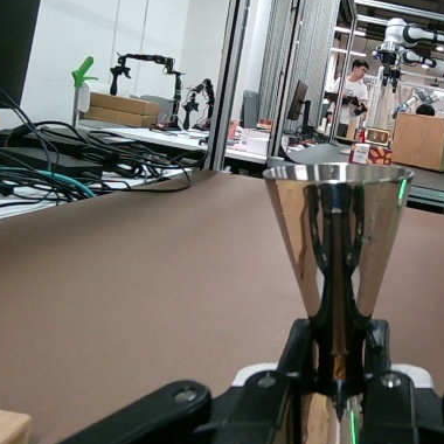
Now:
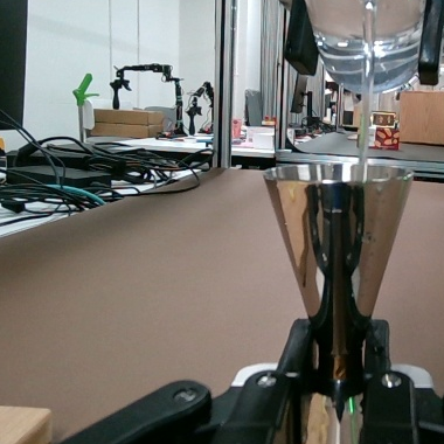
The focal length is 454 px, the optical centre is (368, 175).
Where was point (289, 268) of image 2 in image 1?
[271, 286]
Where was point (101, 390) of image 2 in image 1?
[77, 398]
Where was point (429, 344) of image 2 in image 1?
hidden
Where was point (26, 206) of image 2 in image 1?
[14, 190]
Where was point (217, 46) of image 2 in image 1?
[225, 50]
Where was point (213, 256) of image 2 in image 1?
[197, 265]
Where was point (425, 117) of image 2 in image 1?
[419, 141]
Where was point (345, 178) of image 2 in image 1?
moved
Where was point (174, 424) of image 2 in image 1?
on the gripper
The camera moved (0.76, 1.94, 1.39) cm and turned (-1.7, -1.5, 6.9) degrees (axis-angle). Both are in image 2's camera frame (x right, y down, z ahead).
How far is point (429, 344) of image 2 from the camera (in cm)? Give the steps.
In image 1: hidden, so can't triangulate
Estimated depth ≈ 35.9 cm
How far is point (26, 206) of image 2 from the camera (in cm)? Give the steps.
In image 1: (14, 190)
Lens distortion: too large to triangulate
Estimated depth ≈ 72.1 cm
